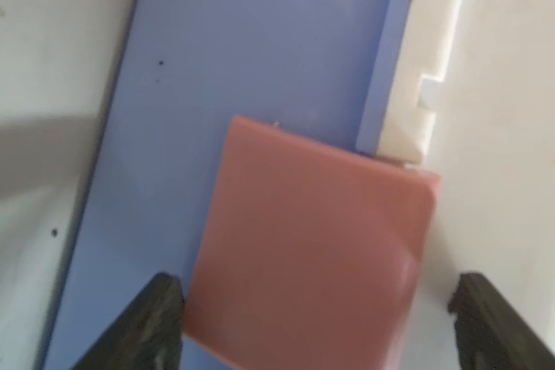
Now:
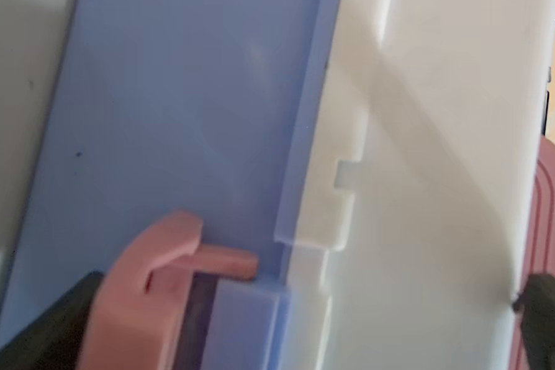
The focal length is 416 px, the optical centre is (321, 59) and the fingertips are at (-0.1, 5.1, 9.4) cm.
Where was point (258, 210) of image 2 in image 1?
[337, 126]
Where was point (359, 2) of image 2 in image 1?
out of view
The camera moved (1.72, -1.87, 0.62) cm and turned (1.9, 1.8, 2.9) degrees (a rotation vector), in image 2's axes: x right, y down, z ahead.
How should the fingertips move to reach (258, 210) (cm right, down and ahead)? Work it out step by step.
Same point in image 1: (337, 126)
Lens distortion: small
Corrected for the turn = (337, 126) rotated by (-1.9, -1.8, -2.9) degrees = (328, 140)
Parallax in x = 328 - 258 = 70 px
Pixels from centre = 328 - 321 = 7 px
Depth = (focal length * move right - pixels from centre * move ahead) / parallax = (416 * 1.72 - 7 * 0.62) / 70 = (715.52 - 4.34) / 70 = 711.18 / 70 = 10.2 cm
Right of the camera ~ -1.5 cm
Down from the camera ~ 3.4 cm
From the fingertips = (right, down, depth) - fingertips = (-1.5, 3.4, 10.2) - (-0.1, 5.1, 9.4) = (-1.4, -1.7, 0.8) cm
Between the fingers? maybe
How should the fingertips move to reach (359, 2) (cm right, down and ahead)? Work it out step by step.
Same point in image 1: out of view, so can't triangulate
Estimated depth ~ 9.2 cm
Right of the camera = (x - centre x) * depth / focal length = (359 - 321) * 9.2 / 416 = 0.8 cm
Down from the camera = (y - centre y) * depth / focal length = (2 - 59) * 9.2 / 416 = -1.3 cm
From the fingertips = (right, down, depth) - fingertips = (0.8, -1.3, 9.2) - (-0.1, 5.1, 9.4) = (0.9, -6.4, -0.2) cm
Between the fingers? no
